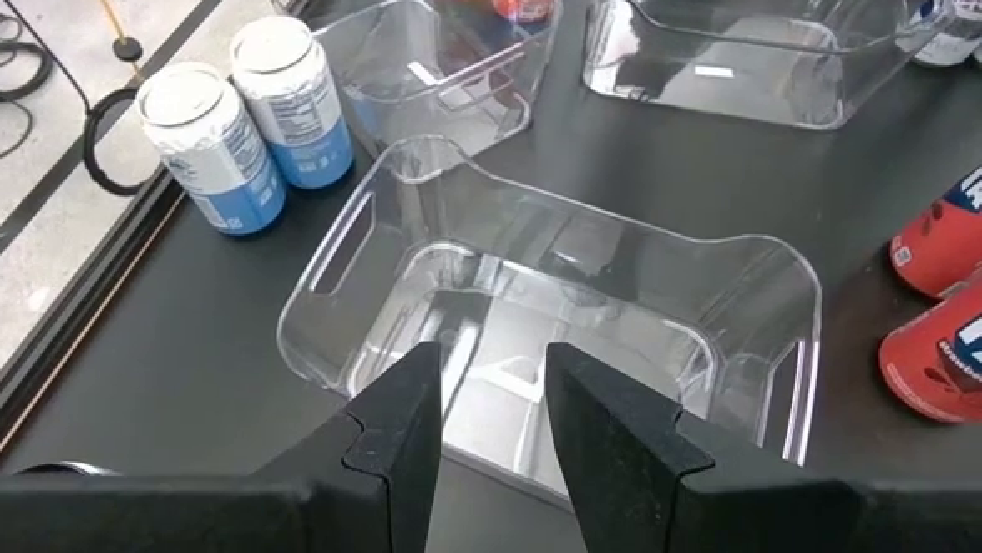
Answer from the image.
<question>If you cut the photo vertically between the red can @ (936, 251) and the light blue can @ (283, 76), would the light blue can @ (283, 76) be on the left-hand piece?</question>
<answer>yes</answer>
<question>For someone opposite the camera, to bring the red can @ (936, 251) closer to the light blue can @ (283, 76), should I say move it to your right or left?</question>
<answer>right</answer>
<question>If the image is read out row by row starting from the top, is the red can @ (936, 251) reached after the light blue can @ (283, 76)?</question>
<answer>yes</answer>
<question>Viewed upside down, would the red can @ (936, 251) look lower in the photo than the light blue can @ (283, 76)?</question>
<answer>no</answer>
